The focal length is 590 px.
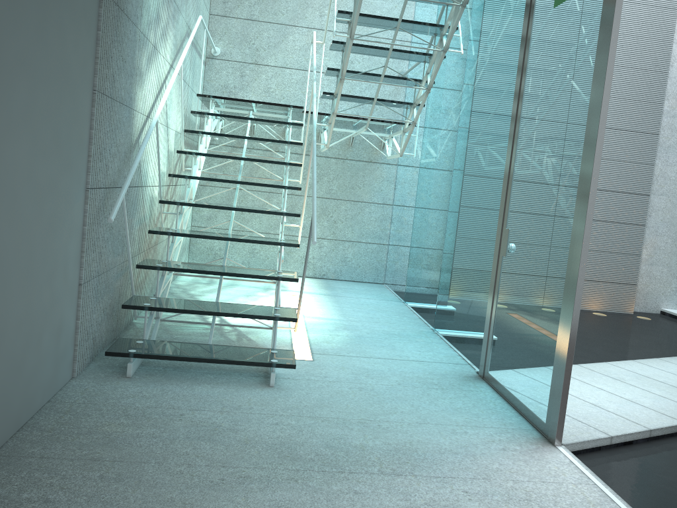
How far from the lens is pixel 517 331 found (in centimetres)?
275

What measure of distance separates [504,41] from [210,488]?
273 cm

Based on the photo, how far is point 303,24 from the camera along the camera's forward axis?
5.65m

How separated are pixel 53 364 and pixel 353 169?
395 cm

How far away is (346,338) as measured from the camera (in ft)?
12.0

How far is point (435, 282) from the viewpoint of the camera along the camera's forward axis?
4.17 metres

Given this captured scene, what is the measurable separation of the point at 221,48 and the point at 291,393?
13.1ft

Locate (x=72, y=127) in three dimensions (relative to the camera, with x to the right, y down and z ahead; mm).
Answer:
(-1002, -400, 2207)

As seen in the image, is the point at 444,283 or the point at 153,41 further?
the point at 444,283

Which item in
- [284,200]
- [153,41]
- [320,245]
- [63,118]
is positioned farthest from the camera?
[320,245]

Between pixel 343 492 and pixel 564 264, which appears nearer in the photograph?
pixel 343 492

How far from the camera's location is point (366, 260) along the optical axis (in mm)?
5921

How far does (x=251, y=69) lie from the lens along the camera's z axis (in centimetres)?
563

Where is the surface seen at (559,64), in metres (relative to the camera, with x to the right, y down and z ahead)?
(0.98, -0.75, 2.59)

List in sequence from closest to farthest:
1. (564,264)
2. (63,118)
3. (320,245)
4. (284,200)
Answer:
(63,118) < (564,264) < (284,200) < (320,245)

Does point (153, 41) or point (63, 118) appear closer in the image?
point (63, 118)

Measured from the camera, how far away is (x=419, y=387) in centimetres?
285

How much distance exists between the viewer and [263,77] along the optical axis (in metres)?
5.65

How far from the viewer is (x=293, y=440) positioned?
2110 millimetres

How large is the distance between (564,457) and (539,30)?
6.34 ft

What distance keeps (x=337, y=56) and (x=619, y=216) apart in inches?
130

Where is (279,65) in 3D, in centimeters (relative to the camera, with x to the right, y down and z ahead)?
(-57, -162, 566)

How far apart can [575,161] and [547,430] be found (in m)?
1.10
